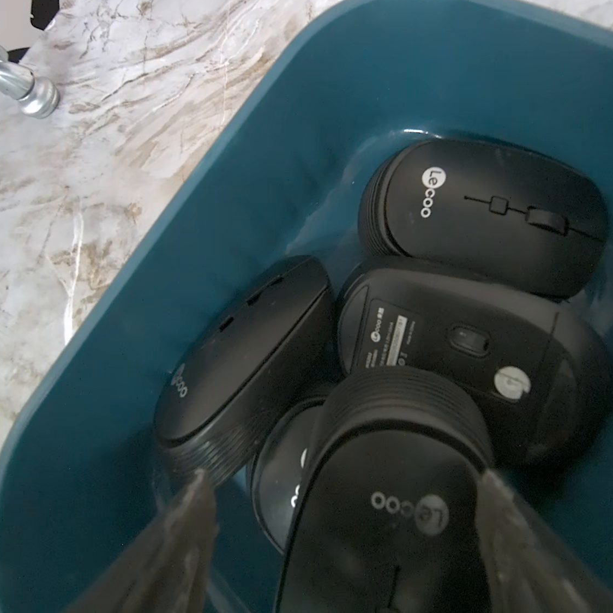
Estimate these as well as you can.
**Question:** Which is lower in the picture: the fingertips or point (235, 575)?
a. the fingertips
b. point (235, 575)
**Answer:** b. point (235, 575)

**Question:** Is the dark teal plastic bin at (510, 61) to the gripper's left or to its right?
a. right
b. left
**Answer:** a. right

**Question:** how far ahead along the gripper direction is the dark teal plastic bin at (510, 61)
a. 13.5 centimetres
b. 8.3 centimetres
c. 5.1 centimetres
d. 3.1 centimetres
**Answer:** b. 8.3 centimetres

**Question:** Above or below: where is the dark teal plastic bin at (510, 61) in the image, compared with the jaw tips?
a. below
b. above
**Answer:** b. above

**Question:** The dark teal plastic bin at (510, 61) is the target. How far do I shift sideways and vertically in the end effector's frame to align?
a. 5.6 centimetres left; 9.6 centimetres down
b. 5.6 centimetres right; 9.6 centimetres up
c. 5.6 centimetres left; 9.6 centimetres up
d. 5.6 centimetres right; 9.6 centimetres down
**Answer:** b. 5.6 centimetres right; 9.6 centimetres up

